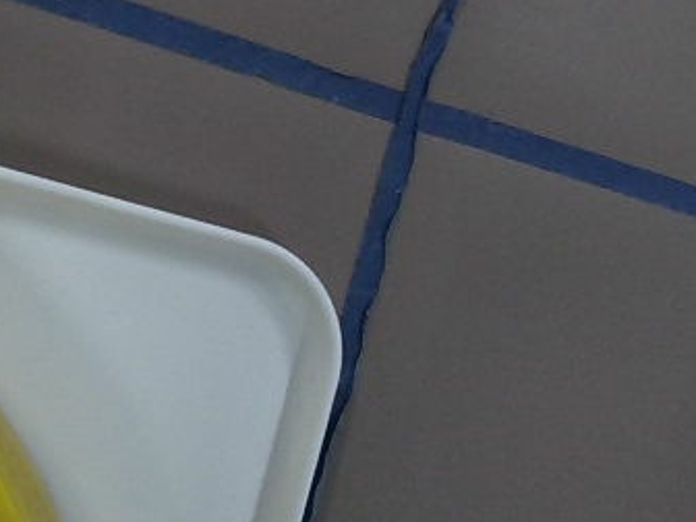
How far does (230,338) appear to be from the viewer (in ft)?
0.917

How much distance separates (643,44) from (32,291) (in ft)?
0.680

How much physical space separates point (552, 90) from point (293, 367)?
120 mm

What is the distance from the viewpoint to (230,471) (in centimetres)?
28.2

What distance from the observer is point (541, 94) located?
0.309 m

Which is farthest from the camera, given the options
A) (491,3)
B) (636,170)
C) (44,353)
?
(636,170)

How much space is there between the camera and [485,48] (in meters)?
0.302

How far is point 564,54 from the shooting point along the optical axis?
31.1 centimetres

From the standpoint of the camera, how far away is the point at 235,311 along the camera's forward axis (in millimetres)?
279

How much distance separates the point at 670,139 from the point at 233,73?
5.78 inches

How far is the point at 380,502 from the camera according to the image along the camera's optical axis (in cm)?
30.2

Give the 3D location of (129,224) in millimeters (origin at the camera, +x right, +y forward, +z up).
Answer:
(-61, 264, 10)

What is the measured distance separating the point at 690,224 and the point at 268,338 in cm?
14.8

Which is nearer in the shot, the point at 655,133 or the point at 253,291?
the point at 253,291

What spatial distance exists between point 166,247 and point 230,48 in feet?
0.201

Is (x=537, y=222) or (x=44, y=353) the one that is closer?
(x=44, y=353)

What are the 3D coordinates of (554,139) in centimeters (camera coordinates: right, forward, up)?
(6.5, 31.2, 3.9)

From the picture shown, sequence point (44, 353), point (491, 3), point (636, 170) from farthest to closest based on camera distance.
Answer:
point (636, 170), point (491, 3), point (44, 353)

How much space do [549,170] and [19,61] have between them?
16.6 centimetres

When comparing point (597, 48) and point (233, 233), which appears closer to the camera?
point (233, 233)

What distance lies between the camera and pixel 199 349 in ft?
0.908

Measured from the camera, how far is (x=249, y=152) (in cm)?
28.1

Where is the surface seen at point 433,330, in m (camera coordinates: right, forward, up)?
(0.026, 0.304, -0.021)
